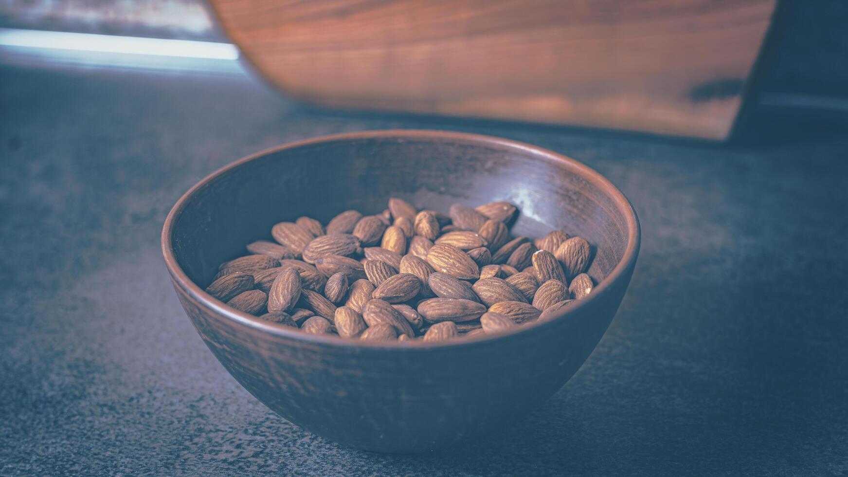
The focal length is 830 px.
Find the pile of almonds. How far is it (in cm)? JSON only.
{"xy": [406, 272], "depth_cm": 31.4}
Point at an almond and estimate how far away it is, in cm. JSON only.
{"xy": [450, 310], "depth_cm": 28.7}
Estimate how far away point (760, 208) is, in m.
0.471
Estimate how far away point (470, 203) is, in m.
0.361
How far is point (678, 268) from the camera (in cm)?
41.5
